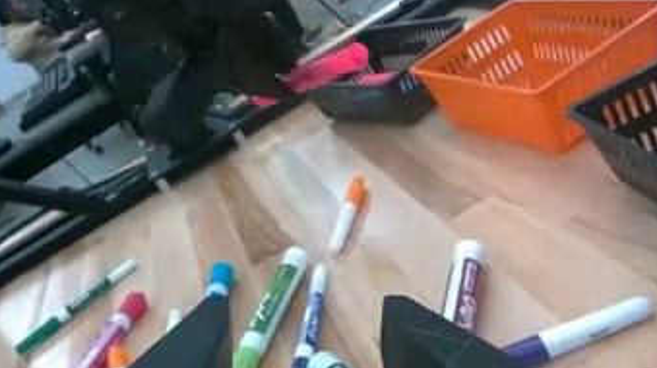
Compute the lateral displacement of the orange highlighter at (353,198) from the center of the fingertips. I need it in m.

right 0.071 metres

How far in front of the end effector tip, along its axis, is the orange highlighter at (353,198) (m)?

approx. 0.362 metres

